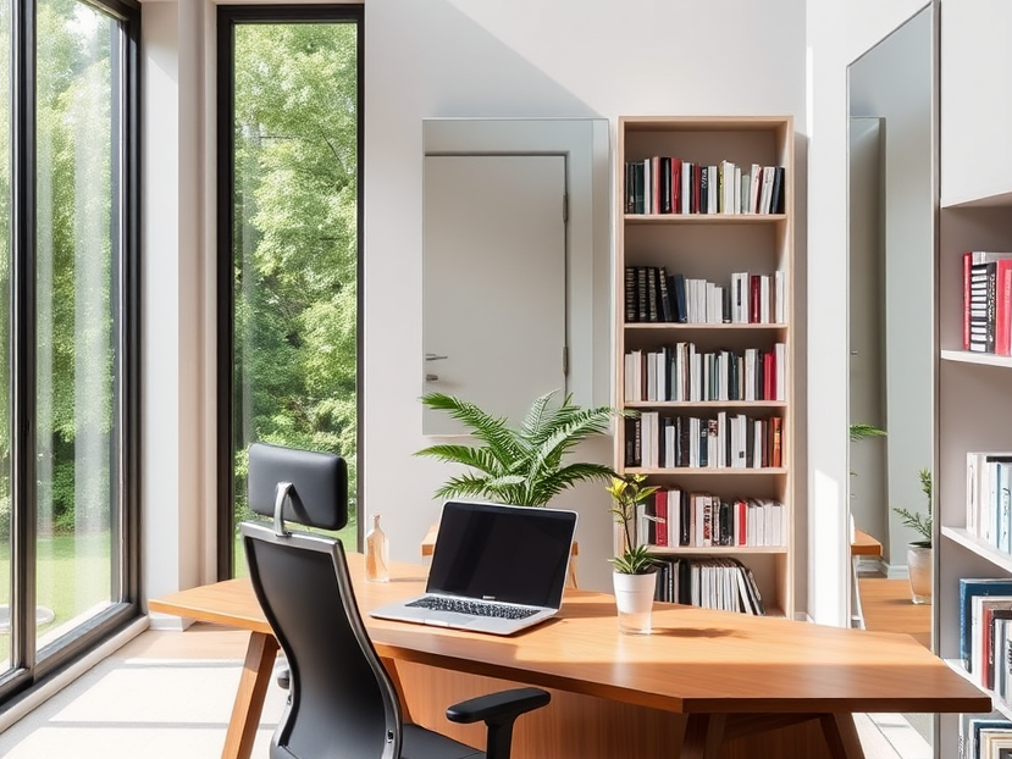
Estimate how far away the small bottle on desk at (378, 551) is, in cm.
385.0
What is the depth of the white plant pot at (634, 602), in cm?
331.6
